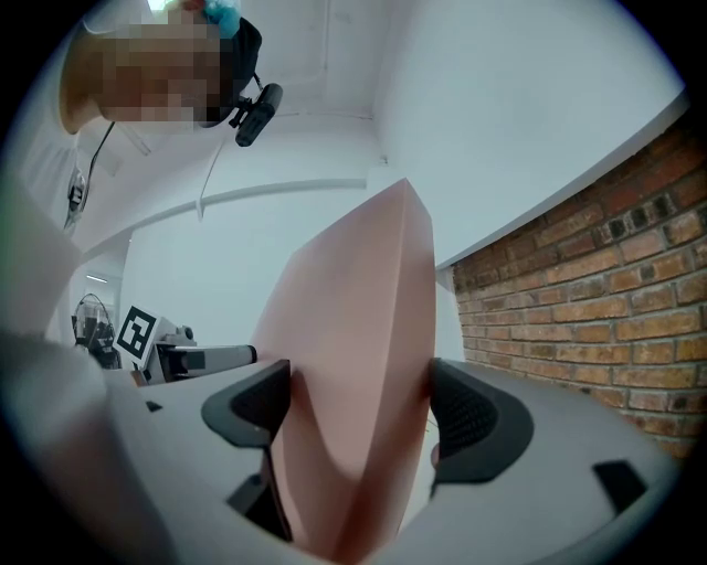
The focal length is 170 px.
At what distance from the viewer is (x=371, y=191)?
1020 millimetres

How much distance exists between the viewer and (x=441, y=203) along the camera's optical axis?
621mm

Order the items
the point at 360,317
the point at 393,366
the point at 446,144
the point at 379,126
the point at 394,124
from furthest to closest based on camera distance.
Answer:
the point at 379,126
the point at 394,124
the point at 446,144
the point at 360,317
the point at 393,366

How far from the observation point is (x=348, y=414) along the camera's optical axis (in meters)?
0.072

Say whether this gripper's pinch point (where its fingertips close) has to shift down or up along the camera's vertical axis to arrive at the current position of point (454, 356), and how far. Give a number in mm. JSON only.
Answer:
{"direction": "down", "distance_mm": 350}

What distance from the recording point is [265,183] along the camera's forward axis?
0.966 metres

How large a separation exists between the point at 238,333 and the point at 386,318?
39.60 inches

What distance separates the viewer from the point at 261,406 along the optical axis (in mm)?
68

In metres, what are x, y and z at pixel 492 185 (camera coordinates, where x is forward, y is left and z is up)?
(0.370, -0.389, 0.267)

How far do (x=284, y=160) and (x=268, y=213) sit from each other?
452 mm

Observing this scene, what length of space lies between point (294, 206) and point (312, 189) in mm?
185

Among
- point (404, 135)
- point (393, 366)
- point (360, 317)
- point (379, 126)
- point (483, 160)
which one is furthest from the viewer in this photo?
point (379, 126)

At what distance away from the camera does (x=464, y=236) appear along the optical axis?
1.733ft

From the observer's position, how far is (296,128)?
1143 millimetres

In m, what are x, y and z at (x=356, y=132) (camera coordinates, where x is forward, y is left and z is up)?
(1.195, 0.007, 1.269)

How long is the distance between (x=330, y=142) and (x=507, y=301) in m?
1.541

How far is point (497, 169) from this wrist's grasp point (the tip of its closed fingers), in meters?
0.580

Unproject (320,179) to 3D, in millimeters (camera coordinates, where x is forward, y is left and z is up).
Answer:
(1018, 242, 664)

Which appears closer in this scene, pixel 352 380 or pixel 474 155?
pixel 352 380

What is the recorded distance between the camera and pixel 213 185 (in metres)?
0.926

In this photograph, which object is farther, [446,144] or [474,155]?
[446,144]

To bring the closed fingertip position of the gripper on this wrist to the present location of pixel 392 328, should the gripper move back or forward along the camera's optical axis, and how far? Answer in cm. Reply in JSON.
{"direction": "back", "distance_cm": 1.9}

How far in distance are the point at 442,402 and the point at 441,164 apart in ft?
2.559

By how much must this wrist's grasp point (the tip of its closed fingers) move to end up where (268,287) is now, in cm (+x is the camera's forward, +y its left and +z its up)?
(76.4, 48.2, 0.2)

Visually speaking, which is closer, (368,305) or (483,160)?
(368,305)

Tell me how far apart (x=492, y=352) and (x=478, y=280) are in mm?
315

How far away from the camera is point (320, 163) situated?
3.458ft
